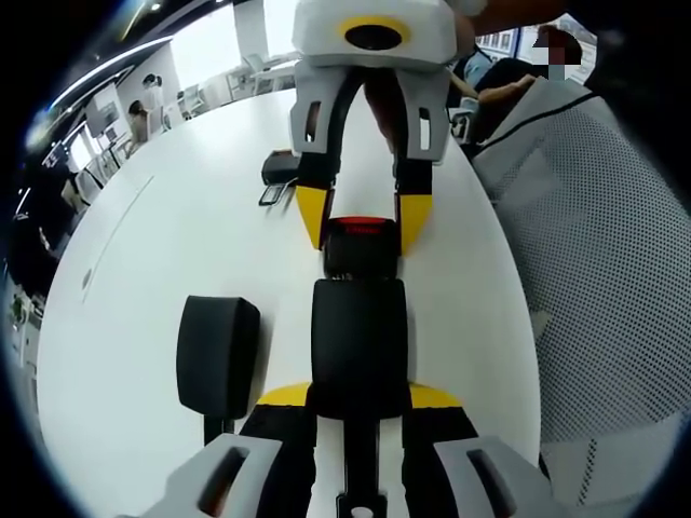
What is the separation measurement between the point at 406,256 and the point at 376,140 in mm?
190

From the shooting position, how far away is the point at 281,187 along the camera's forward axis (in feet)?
0.693

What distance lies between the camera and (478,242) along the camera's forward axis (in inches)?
7.16

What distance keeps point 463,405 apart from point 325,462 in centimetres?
9.3

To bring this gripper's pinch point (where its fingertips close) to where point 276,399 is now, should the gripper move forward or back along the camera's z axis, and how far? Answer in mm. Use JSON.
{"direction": "back", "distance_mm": 31}

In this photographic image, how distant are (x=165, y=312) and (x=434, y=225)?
0.252 m

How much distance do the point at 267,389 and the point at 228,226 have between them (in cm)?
15.3

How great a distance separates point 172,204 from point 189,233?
0.091 metres

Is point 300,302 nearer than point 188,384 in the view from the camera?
No

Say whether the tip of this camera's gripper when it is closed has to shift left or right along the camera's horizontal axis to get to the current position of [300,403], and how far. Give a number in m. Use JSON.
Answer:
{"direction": "left", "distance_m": 0.027}

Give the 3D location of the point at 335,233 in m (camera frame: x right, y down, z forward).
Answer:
(-0.014, -0.029, 0.156)

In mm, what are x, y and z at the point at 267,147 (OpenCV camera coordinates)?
(-125, -181, 269)

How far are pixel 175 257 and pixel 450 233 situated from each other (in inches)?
10.43

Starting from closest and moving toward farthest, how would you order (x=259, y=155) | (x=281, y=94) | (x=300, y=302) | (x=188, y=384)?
(x=188, y=384), (x=300, y=302), (x=259, y=155), (x=281, y=94)

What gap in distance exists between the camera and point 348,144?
263 millimetres

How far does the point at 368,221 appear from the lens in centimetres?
15.7

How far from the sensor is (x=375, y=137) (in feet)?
0.895

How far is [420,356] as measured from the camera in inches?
5.37

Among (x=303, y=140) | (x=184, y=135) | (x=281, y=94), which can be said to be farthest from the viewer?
(x=281, y=94)

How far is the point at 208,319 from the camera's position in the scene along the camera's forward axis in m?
0.117

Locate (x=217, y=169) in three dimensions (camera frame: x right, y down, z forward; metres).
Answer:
(-0.191, -0.146, 0.250)

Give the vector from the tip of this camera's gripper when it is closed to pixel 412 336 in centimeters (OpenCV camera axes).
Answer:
(3.4, -1.9, 2.8)

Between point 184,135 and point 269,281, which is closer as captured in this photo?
point 269,281

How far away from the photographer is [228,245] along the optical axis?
7.16 inches

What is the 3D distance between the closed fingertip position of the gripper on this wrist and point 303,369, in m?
0.040

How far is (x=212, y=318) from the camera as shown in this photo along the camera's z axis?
117 mm
